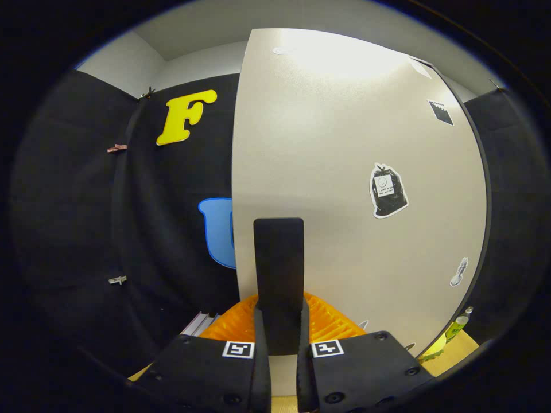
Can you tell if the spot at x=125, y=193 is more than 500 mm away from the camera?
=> yes
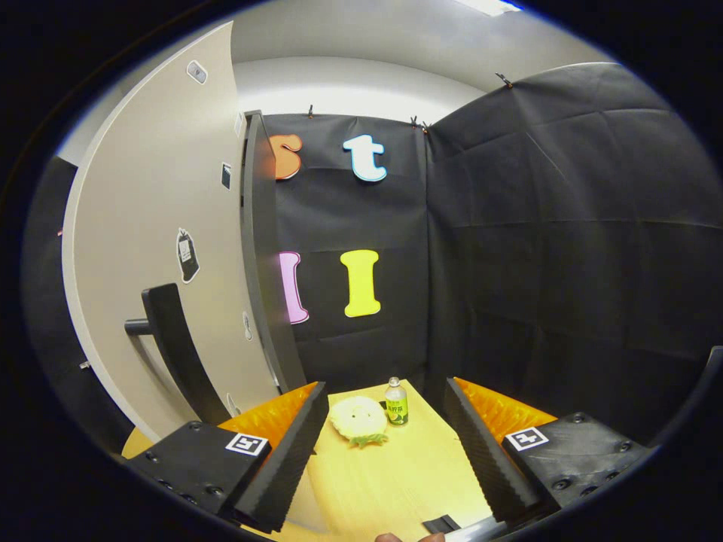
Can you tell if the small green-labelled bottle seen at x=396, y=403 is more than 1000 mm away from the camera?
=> no
